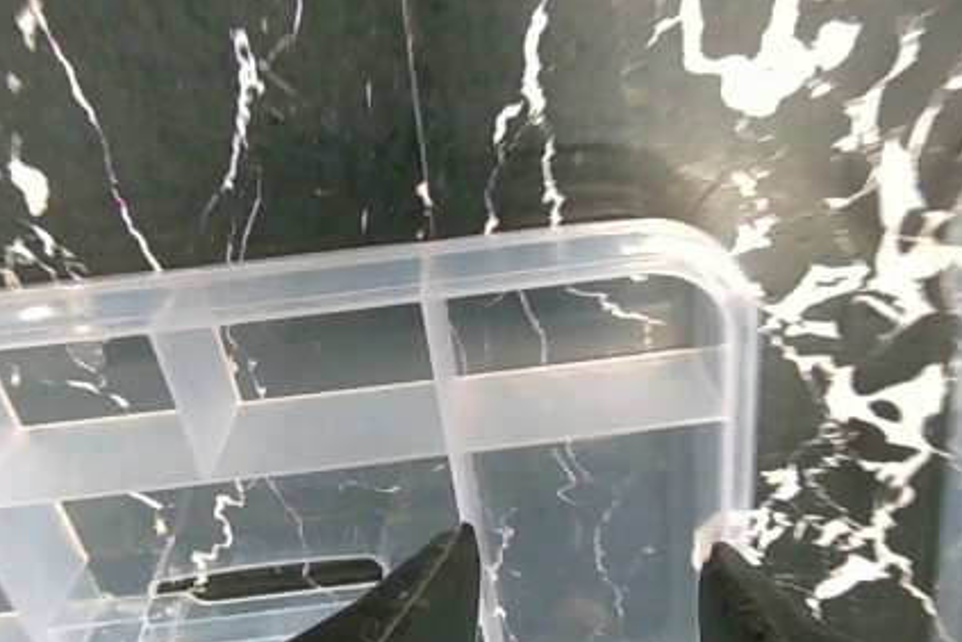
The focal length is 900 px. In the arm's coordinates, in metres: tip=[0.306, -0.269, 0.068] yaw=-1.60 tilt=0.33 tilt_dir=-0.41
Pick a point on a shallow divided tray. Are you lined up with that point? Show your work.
Shallow divided tray: at (569, 438)
Where the gripper would land: (562, 421)
Gap right in the picture ≈ 0.002 m
Gap up in the picture ≈ -0.003 m
Picture right, in the arm's axes = (cos(yaw), sin(yaw)) = (cos(-1.60), sin(-1.60)) = (-0.029, -1.000)
Picture up, in the arm's axes = (-sin(yaw), cos(yaw)) = (1.000, -0.029)
Move = gap right × picture right + gap up × picture up = 0.002 × (-0.029, -1.000) + (-0.003) × (1.000, -0.029) = (-0.003, -0.002) m
New position = tip + move = (0.306, -0.269) + (-0.003, -0.002) = (0.303, -0.271) m
Length of the move = √((-0.003)² + (-0.002)²) = 0.004 m
Lined up (within 0.02 m)? 0.004 < 0.02, so yes
